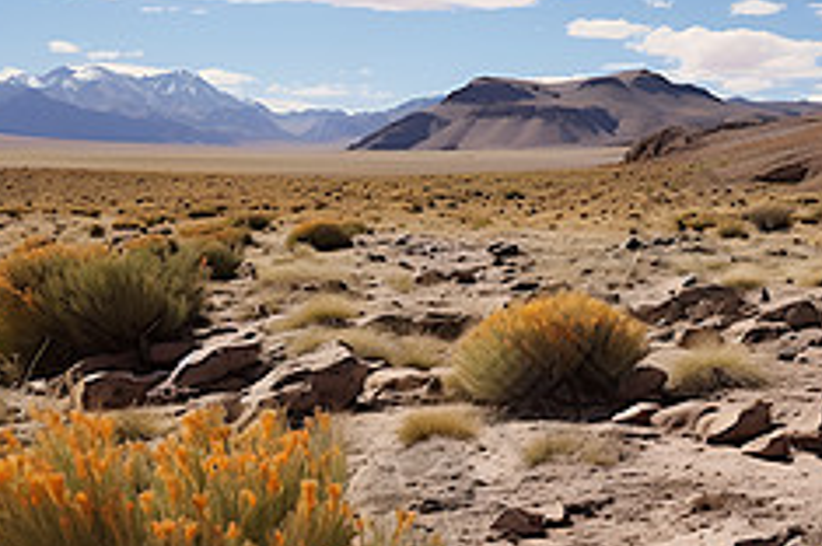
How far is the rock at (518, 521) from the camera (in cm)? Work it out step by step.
Opposite edges: (490, 525), (546, 525)
Real span ≈ 27.2 cm
Span in the image = 546 − 490 = 56 px
Focal length ≈ 1070 px
Distance = focal length × real span ÷ span in the image = 1070 × 27.2 ÷ 56 = 519.7 cm
